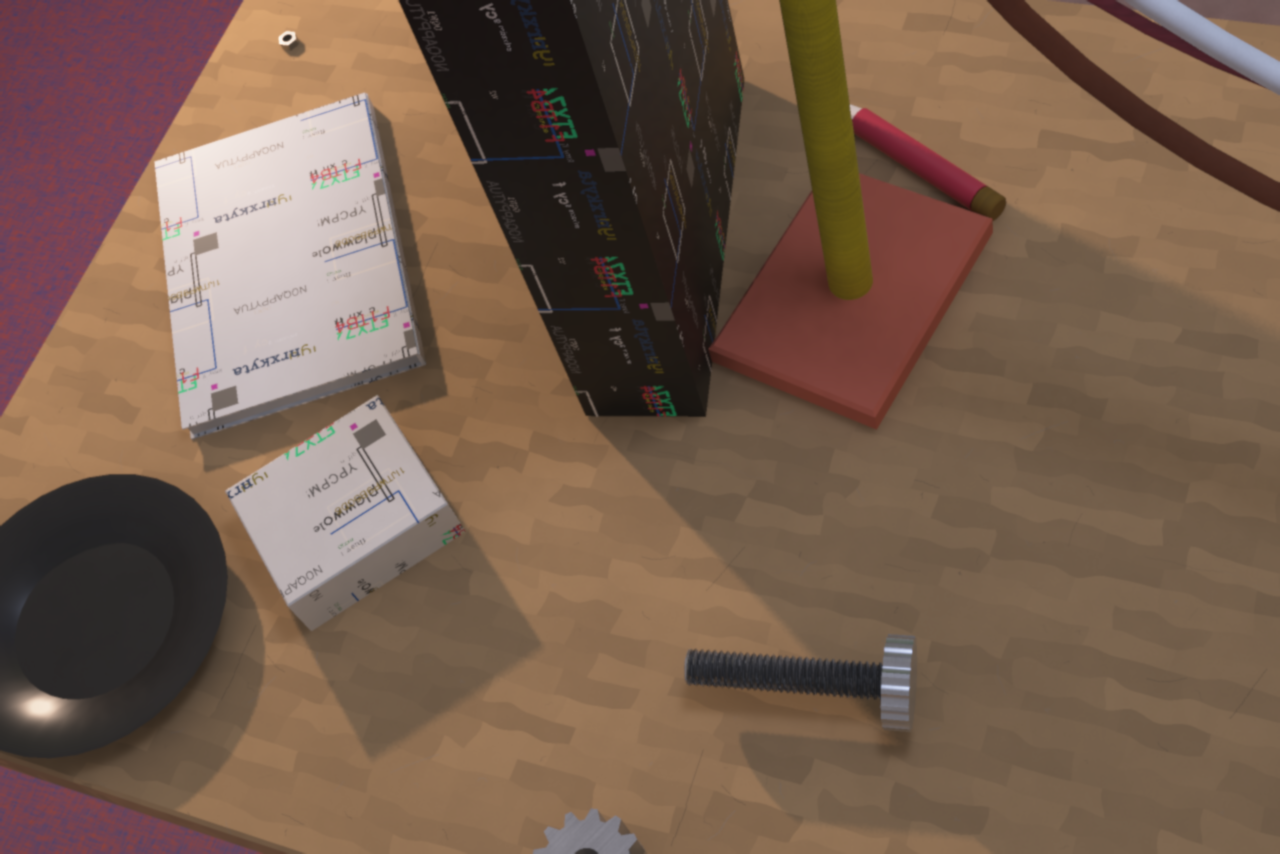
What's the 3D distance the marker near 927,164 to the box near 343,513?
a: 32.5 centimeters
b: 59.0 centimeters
a
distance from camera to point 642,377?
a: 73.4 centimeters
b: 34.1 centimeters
a
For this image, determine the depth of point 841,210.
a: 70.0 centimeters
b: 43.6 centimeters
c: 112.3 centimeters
a
